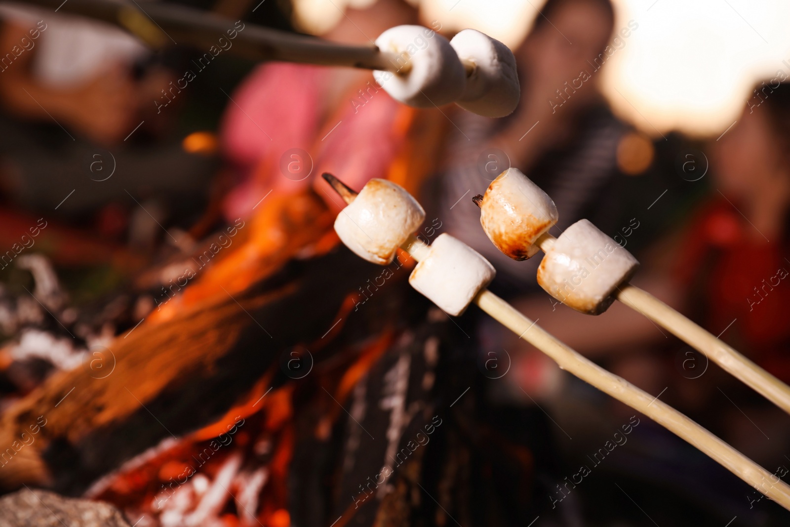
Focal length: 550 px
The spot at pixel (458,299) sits 18.3 centimeters from the camera.
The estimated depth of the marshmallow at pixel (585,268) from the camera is 17.0 centimeters.
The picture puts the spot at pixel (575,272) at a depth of 17.1 centimeters.
